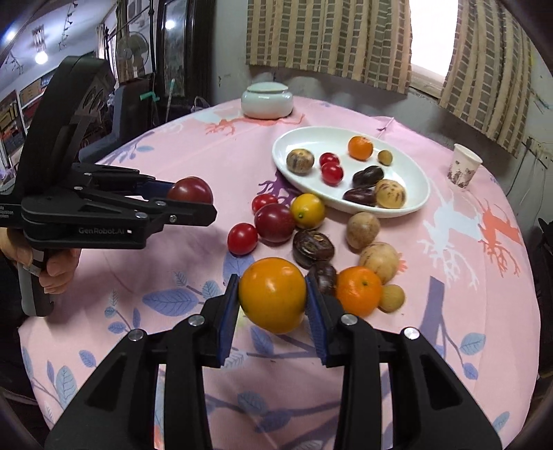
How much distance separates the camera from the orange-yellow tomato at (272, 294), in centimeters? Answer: 9.7
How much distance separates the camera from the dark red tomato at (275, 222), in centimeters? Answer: 20.2
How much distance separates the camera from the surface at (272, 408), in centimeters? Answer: 11.1
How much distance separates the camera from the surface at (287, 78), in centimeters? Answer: 102.5
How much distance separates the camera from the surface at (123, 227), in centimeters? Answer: 8.8
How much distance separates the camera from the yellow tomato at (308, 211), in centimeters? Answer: 21.3
